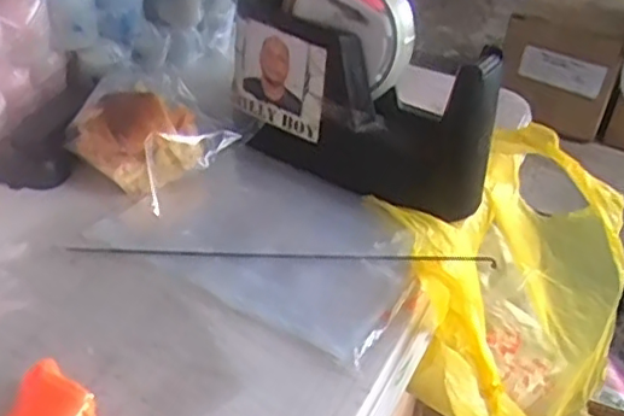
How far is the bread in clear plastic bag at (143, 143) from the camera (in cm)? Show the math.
Opposite edges: (98, 83), (208, 166)
Actual span: about 9.0 cm
Apparent span = sqrt((208 - 98)^2 + (166 - 83)^2) = 138 px
Focal length: about 730 px
Depth = focal length * actual span / apparent span = 730 * 9.0 / 138 = 47.6 cm
